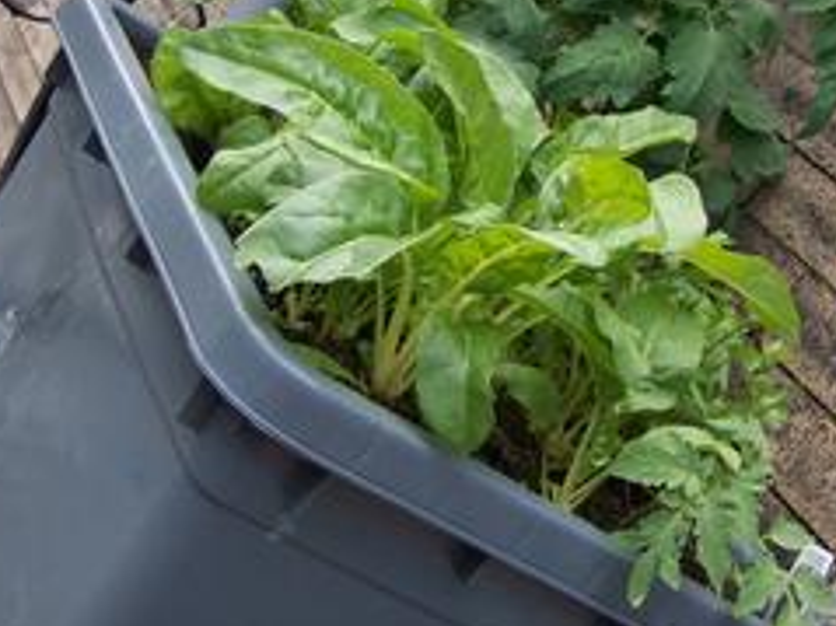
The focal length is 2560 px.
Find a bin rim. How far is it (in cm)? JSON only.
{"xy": [365, 421], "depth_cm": 136.8}
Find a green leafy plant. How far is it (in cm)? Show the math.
Location: (505, 267)
Opposite edges: (246, 22), (827, 596)
Apparent size = √((827 − 246)² + (596 − 22)²) = 817 px
Actual size ≈ 46.8 cm
Distance from the camera = focal length × actual size ÷ apparent size = 2560 × 46.8 ÷ 817 = 146.6 cm
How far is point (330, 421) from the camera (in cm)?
136.0
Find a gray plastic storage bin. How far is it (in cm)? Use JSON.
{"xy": [264, 589], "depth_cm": 142.6}
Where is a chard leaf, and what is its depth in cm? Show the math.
Location: (313, 96)
Opposite edges: (169, 33), (445, 155)
Apparent size = √((445 − 169)² + (155 − 33)²) = 302 px
Actual size ≈ 17.3 cm
Distance from the camera = focal length × actual size ÷ apparent size = 2560 × 17.3 ÷ 302 = 146.6 cm
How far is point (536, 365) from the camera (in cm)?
152.1
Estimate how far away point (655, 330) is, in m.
1.478
